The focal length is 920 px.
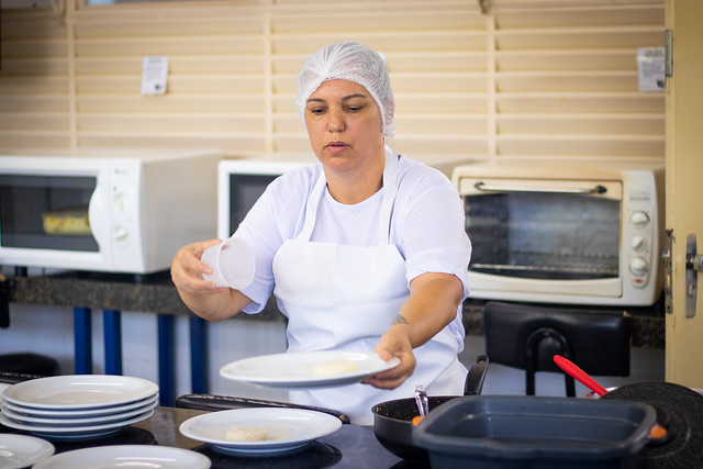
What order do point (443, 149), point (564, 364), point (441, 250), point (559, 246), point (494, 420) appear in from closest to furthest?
point (494, 420), point (564, 364), point (441, 250), point (559, 246), point (443, 149)

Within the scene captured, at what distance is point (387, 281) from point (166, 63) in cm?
223

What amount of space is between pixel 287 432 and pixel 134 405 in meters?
0.27

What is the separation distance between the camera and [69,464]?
137 centimetres

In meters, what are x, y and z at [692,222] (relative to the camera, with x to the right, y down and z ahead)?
(0.93, -0.03, 2.52)

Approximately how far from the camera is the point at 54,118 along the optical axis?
13.5 ft

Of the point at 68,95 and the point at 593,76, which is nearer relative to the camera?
the point at 593,76

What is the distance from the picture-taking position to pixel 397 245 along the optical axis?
2.04 meters

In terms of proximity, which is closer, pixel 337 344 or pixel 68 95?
pixel 337 344

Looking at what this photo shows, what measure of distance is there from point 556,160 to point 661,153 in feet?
1.20

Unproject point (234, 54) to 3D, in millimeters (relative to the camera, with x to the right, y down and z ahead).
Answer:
(-484, -745, 3803)

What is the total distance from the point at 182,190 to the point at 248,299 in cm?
140

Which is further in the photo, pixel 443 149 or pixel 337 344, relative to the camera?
pixel 443 149

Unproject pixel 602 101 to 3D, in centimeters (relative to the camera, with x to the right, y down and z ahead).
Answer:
(90, -48, 331)

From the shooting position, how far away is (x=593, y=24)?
328 cm

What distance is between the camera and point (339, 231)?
210 centimetres

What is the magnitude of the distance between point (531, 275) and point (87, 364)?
5.87 ft

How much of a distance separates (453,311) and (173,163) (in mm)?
1807

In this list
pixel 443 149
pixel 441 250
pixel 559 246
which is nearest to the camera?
pixel 441 250

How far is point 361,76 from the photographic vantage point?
2.03 meters

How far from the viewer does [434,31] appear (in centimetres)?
350

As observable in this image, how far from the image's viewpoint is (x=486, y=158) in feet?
11.5

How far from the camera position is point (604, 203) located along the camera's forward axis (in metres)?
2.92
